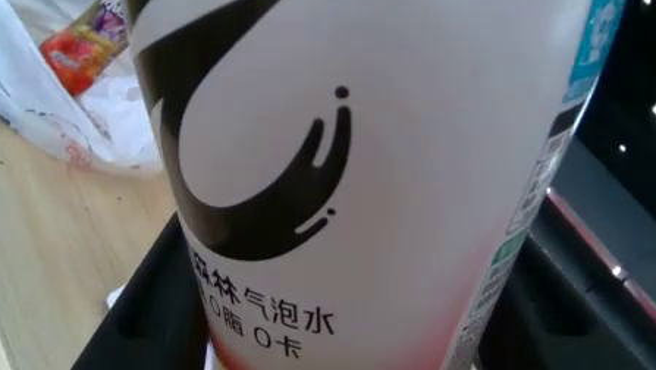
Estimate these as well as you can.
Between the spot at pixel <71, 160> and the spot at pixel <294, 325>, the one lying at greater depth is the spot at pixel <71, 160>.
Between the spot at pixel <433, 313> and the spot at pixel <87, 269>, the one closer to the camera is the spot at pixel <433, 313>.
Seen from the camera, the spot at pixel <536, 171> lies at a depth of 0.065m.
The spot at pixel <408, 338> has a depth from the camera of 0.072m.
